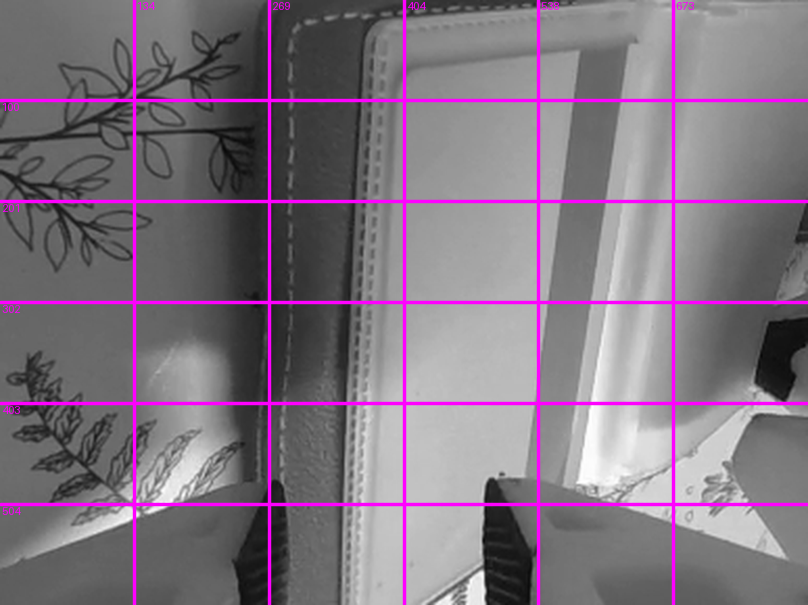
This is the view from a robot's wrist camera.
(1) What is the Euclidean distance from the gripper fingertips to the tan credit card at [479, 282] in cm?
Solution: 4
